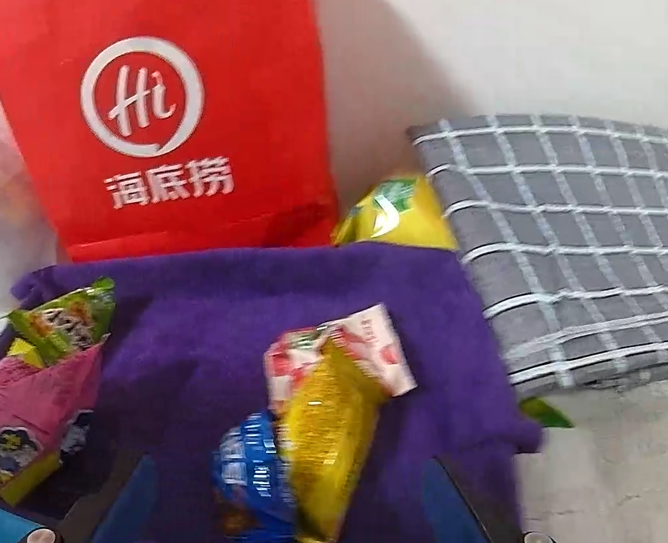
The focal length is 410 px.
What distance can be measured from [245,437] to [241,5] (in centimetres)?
22.9

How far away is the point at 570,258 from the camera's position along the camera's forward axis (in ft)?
0.83

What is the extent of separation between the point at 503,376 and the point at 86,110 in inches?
11.67

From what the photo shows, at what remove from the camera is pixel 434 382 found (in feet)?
0.70

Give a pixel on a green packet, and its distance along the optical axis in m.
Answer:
[66, 315], 0.227 m

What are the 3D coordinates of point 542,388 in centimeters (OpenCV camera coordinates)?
(11.5, 5.8, 19.5)

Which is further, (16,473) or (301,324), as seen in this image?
(301,324)

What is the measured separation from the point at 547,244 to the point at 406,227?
0.10 meters

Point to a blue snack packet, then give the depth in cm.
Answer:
[249,481], 14.8 cm

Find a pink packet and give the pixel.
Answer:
[30, 422]

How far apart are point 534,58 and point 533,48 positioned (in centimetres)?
1.0

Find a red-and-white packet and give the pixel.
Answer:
(347,342)

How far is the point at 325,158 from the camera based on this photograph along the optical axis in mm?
265

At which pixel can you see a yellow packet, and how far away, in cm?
(331, 435), 15.5 cm

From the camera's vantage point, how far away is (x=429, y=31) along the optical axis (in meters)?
0.32

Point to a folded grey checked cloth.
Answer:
(593, 242)

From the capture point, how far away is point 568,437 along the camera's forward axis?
0.19 meters

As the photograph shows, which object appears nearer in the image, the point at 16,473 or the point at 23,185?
the point at 16,473

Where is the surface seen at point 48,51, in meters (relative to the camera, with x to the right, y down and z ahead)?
(-0.176, -0.157, 0.191)

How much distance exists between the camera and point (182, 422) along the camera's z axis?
207mm

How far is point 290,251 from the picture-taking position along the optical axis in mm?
278

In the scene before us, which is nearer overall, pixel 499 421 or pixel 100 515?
pixel 100 515

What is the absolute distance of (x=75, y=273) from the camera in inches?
11.33
